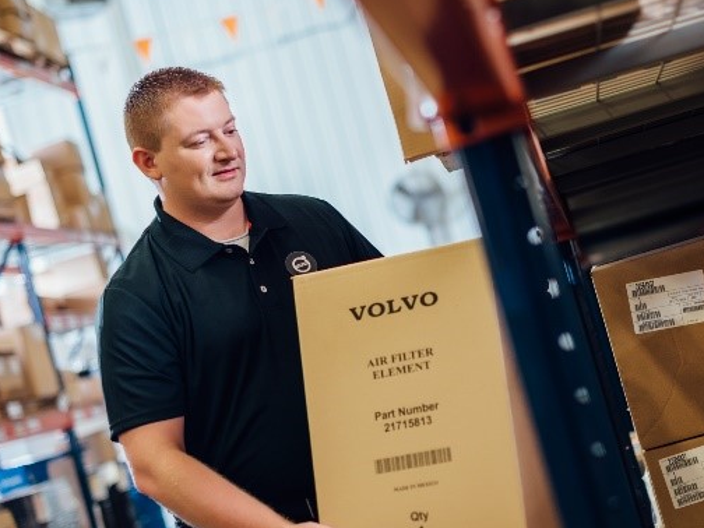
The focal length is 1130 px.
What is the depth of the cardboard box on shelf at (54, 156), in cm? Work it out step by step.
Edge pixels: (31, 157), (81, 158)
Physical size ≈ 31.0 cm
Apparent size = √((81 − 31)² + (158 − 157)²) = 50 px
Depth = focal length × physical size ÷ apparent size = 1130 × 31.0 ÷ 50 = 700.6 cm
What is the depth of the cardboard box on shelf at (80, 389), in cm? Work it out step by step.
Edge pixels: (64, 389), (101, 389)
Physical size ≈ 22.6 cm
Apparent size = 101 − 64 = 37 px
Depth = focal length × physical size ÷ apparent size = 1130 × 22.6 ÷ 37 = 690.2 cm
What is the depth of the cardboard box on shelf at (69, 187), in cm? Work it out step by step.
Edge pixels: (50, 186), (88, 186)
Physical size ≈ 23.4 cm
Apparent size = 88 − 50 = 38 px
Depth = focal length × physical size ÷ apparent size = 1130 × 23.4 ÷ 38 = 695.8 cm
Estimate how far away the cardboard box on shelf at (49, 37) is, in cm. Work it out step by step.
Edge pixels: (36, 8), (55, 64)
Physical size ≈ 37.4 cm
Apparent size = √((55 − 36)² + (64 − 8)²) = 59 px
Depth = focal length × physical size ÷ apparent size = 1130 × 37.4 ÷ 59 = 716.3 cm
